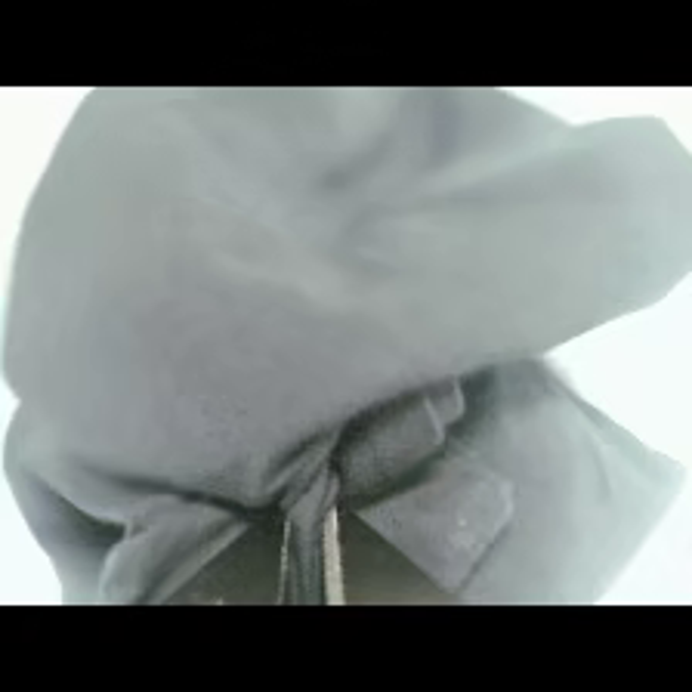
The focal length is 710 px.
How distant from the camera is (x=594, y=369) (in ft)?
0.889

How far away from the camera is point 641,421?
26.8 centimetres

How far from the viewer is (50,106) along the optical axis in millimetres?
300

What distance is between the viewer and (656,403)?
0.268 meters

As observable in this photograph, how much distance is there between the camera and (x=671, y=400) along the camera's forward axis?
267mm
